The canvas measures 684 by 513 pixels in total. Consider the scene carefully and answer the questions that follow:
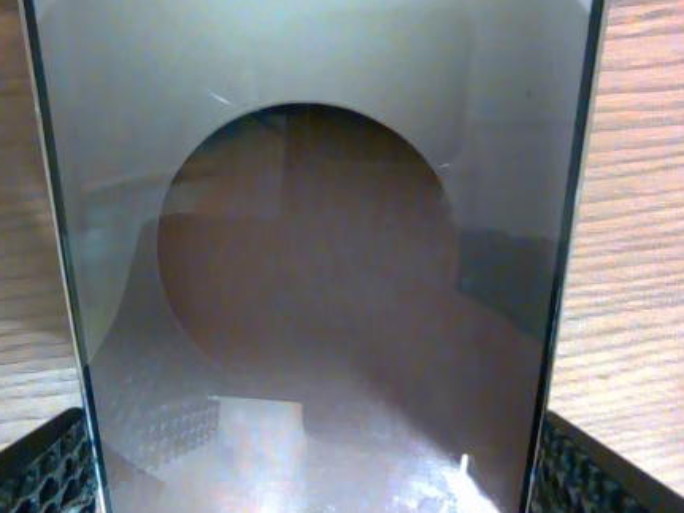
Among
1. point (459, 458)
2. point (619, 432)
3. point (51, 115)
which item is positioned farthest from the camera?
point (619, 432)

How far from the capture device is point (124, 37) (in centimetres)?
7.0

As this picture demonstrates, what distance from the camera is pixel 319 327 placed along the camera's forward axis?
0.281 ft

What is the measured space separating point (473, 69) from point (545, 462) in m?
0.068

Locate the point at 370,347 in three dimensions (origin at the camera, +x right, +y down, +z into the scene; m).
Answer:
(0.005, 0.015, 0.087)

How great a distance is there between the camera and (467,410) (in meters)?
0.091

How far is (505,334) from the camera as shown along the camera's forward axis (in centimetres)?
8.8

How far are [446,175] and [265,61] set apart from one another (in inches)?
1.24

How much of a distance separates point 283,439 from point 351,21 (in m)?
0.069

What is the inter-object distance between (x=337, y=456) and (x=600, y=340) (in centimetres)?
8.7

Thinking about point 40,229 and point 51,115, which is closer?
point 51,115

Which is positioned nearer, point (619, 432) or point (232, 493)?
point (232, 493)

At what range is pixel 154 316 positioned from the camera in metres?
0.083

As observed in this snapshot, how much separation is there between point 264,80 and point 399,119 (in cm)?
2.0

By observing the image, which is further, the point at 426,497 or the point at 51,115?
the point at 426,497

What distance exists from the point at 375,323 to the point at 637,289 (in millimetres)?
89

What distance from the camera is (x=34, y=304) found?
10.1cm

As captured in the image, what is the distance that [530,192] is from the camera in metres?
0.081

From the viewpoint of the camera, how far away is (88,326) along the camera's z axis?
0.083m

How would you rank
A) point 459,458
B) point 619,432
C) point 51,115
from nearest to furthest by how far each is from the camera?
point 51,115
point 459,458
point 619,432

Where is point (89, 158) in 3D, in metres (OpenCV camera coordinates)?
(-0.038, -0.015, 0.075)

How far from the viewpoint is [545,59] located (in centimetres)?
7.5

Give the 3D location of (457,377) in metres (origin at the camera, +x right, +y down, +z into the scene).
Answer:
(0.020, 0.021, 0.089)
